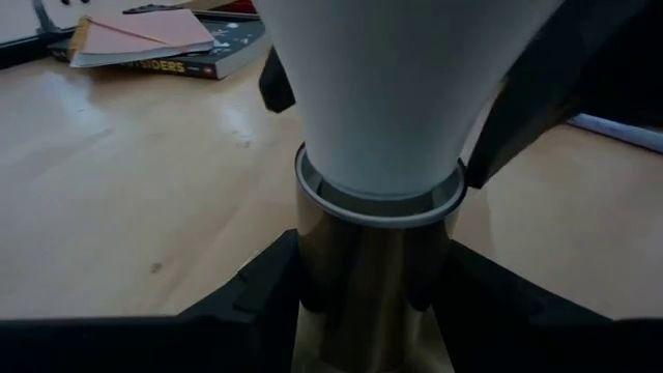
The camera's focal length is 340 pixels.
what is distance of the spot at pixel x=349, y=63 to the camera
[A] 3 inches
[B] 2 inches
B
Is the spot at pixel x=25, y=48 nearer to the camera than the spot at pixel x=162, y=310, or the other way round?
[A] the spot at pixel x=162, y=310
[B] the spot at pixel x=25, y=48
A
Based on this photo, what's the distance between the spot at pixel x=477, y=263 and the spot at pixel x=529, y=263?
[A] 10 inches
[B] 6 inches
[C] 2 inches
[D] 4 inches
D
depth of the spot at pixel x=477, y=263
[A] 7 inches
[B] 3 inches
B
